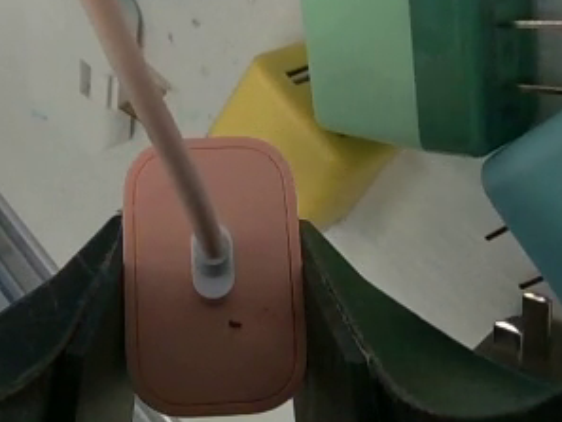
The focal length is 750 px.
which farther the spot at [332, 163] or the spot at [559, 262]: the spot at [332, 163]
true distance the spot at [332, 163] to the spot at [224, 334]: 3 inches
the spot at [97, 373] z-depth: 3 inches
the spot at [492, 226] camera range: 7 inches
farther target (the spot at [326, 207], the spot at [224, 334]): the spot at [326, 207]
